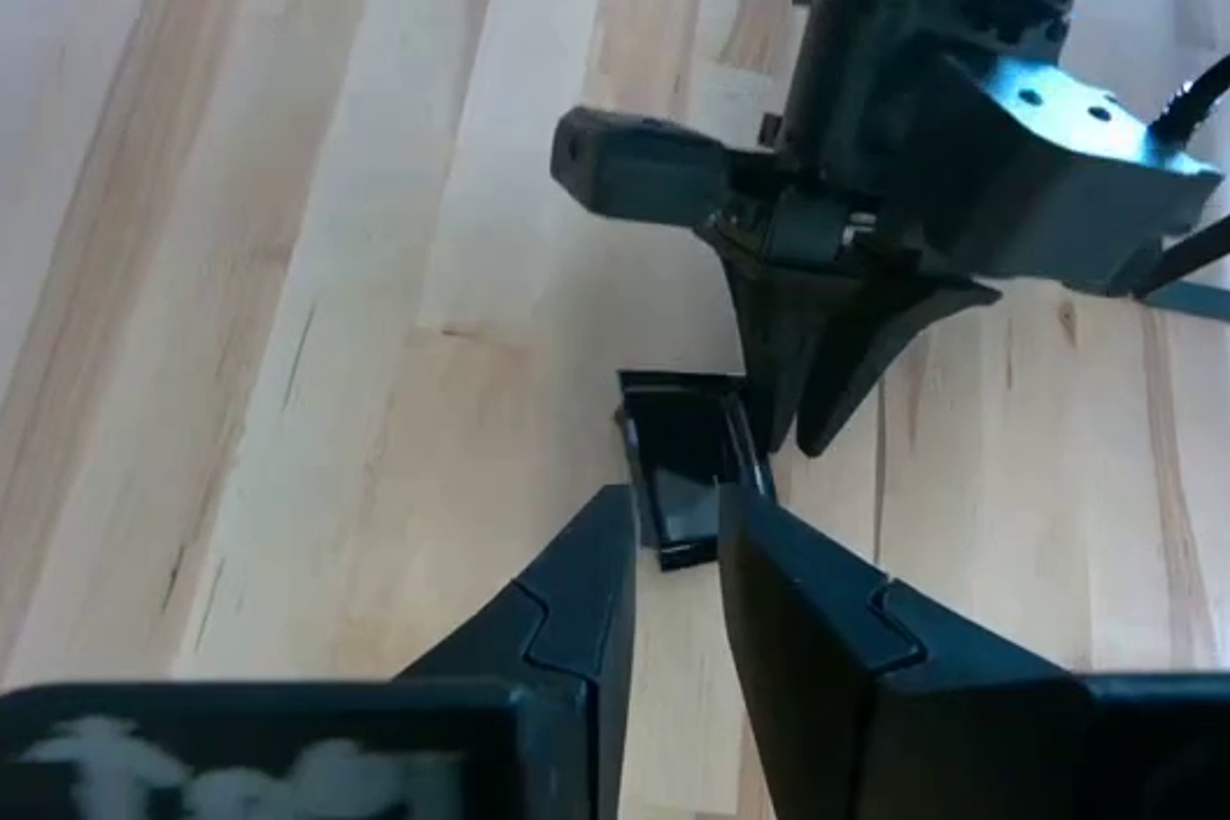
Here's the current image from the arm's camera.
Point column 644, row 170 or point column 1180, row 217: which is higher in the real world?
point column 1180, row 217

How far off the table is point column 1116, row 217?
131 mm

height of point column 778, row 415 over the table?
30 mm

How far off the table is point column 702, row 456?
22 mm

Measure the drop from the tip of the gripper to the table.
149 mm

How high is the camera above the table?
256 mm

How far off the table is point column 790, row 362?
45 mm

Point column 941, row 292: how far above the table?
72 mm

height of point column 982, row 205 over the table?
124 mm

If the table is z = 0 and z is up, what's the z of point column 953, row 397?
0 mm

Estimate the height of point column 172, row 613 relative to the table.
0 mm

